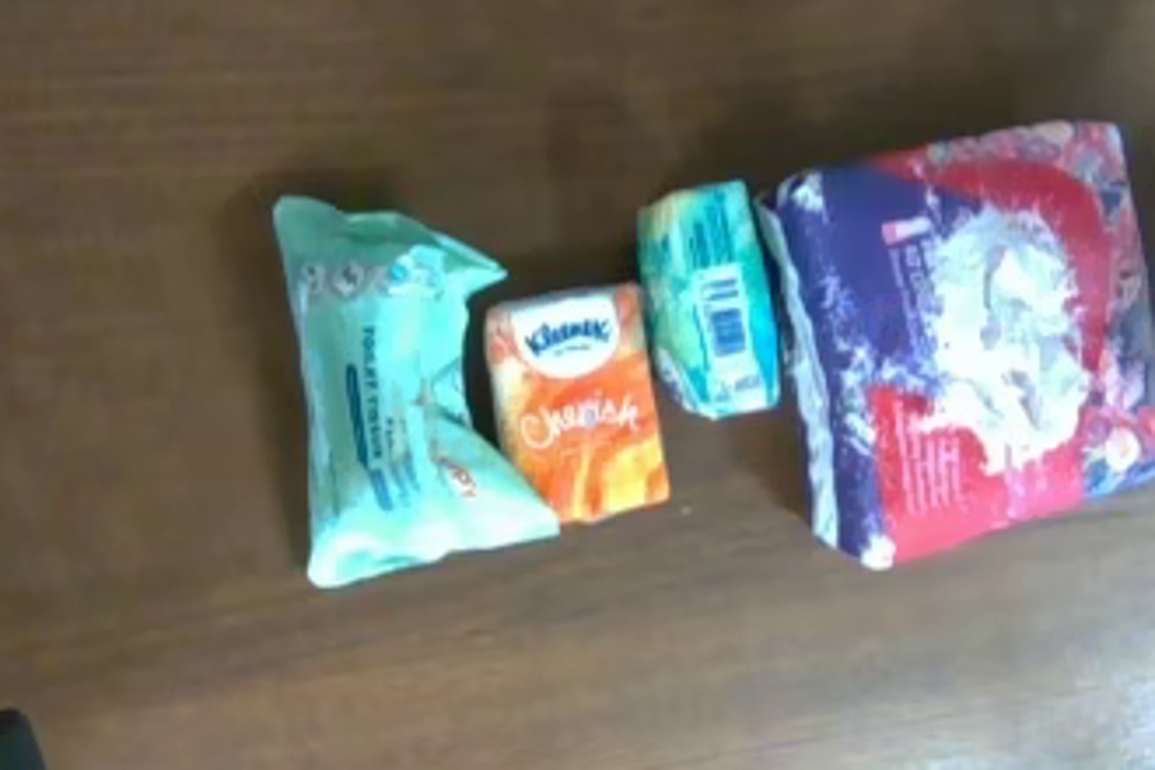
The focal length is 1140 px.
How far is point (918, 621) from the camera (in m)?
0.438
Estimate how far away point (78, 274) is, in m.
0.372
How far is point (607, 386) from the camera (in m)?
0.383
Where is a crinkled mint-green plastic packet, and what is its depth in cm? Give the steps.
Location: (425, 498)
Edge pixels: (400, 214), (434, 559)
Apparent size = √((434 − 400)² + (559 − 214)²) = 347 px
Physical size ≈ 11.2 cm
Distance = focal length × physical size / apparent size = 1140 × 11.2 / 347 = 36.8 cm
